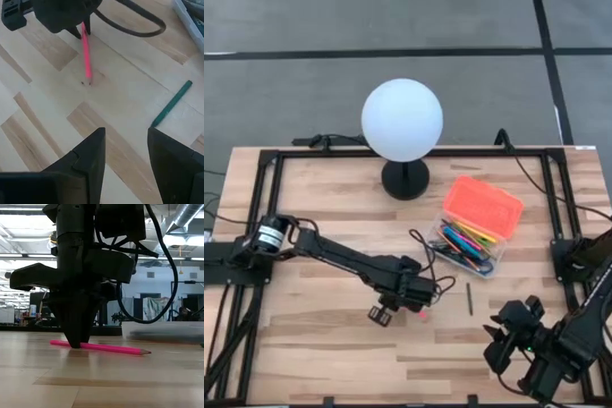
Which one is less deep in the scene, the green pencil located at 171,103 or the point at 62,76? The nearer one is the green pencil located at 171,103.
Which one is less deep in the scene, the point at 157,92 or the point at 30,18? The nearer one is the point at 157,92.
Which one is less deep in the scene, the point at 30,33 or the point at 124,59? The nearer one is the point at 124,59.
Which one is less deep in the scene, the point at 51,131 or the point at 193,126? The nearer one is the point at 193,126.
